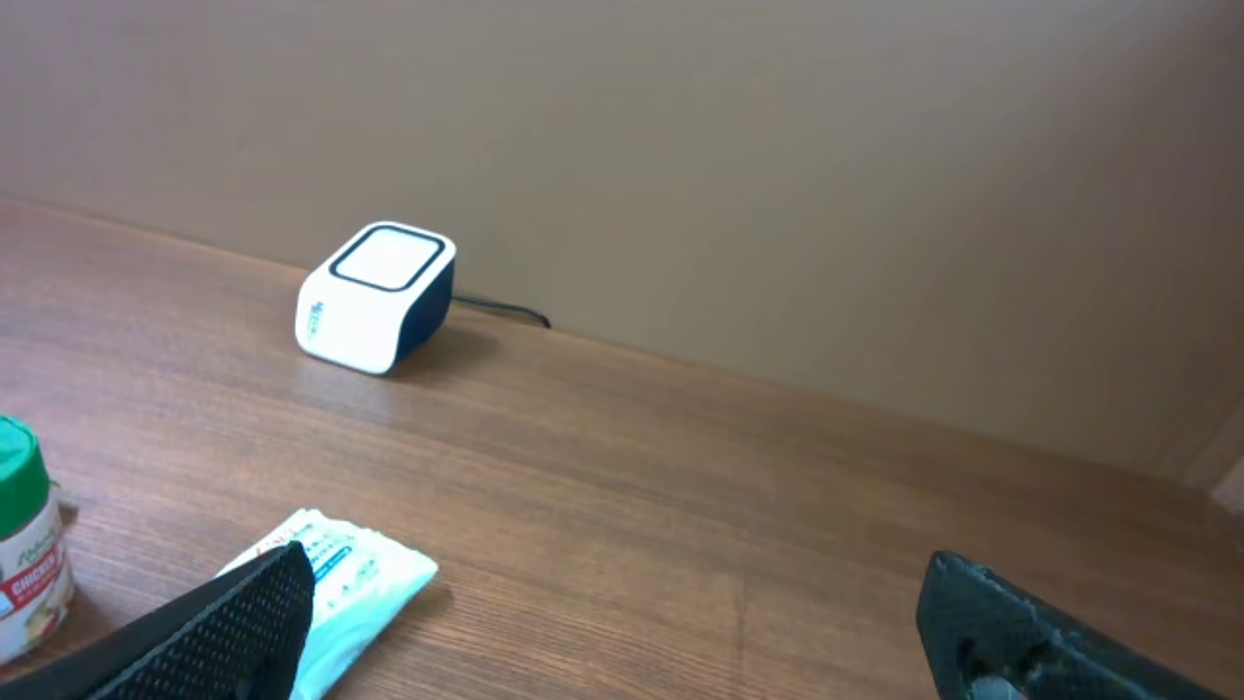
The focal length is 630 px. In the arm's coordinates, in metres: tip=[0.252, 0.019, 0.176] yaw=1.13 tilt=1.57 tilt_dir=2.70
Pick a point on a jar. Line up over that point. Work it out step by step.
Jar: pixel (35, 580)
Where the gripper would land: below the image
Error right in the image: about -0.197 m
Error up in the image: about 0.107 m
Image right, in the arm's axes = (cos(yaw), sin(yaw)) = (cos(1.13), sin(1.13)) = (0.427, 0.904)
Image up, in the arm's axes = (-sin(yaw), cos(yaw)) = (-0.904, 0.427)
Move = error right * image right + error up * image up = -0.197 * (0.427, 0.904) + 0.107 * (-0.904, 0.427) = (-0.181, -0.132) m
Goal = tip + move = (0.252, 0.019) + (-0.181, -0.132) = (0.071, -0.113) m
Length of the move = sqrt((-0.181)^2 + (-0.132)^2) = 0.224 m
Lined up already (within 0.02 m)? 0.224 >= 0.02, so no
